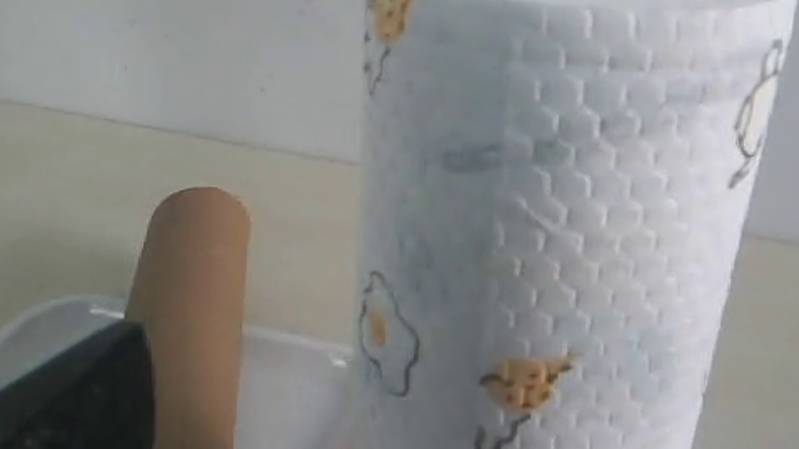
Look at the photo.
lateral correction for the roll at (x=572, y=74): right
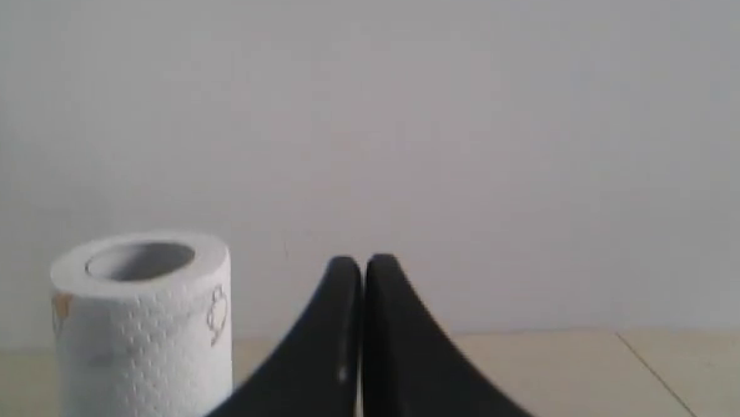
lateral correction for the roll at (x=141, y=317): left
